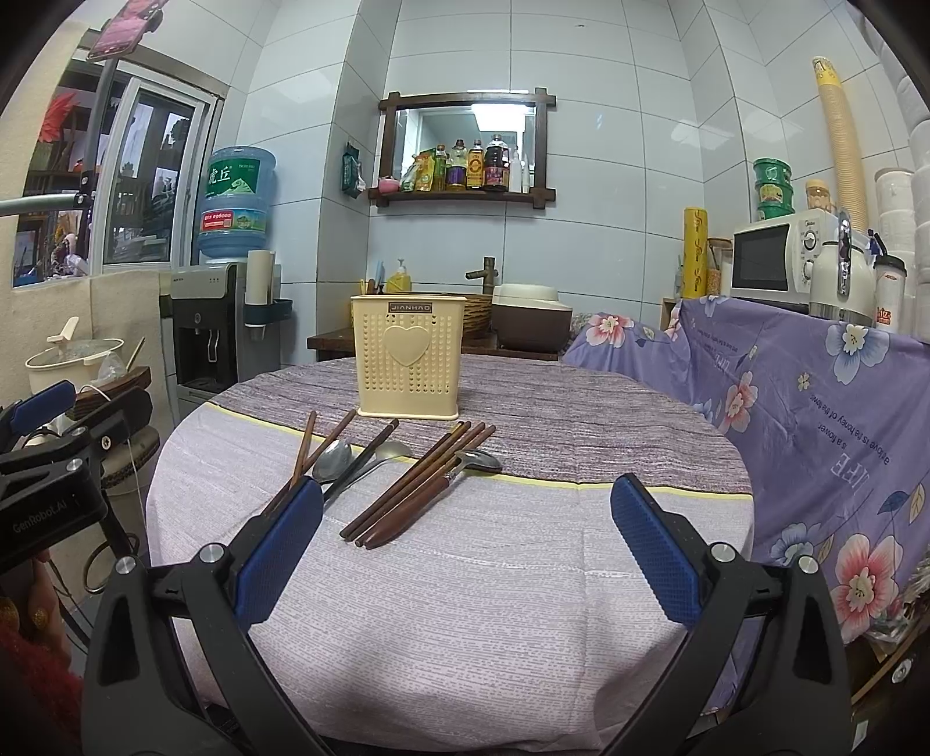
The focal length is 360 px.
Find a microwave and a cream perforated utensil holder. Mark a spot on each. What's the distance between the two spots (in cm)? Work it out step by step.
Microwave: pixel (760, 253), depth ≈ 74.0 cm
Cream perforated utensil holder: pixel (408, 337), depth ≈ 43.0 cm
Difference in the image plane ≈ 98.8 cm
Depth difference = 74.0 - 43.0 = 31.0 cm
Straight-line distance = sqrt(difference in the image plane^2 + depth difference^2) = sqrt(98.8^2 + 31.0^2) = 103.5 cm
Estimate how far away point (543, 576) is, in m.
0.20
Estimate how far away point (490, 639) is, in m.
0.15
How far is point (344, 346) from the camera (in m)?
1.08
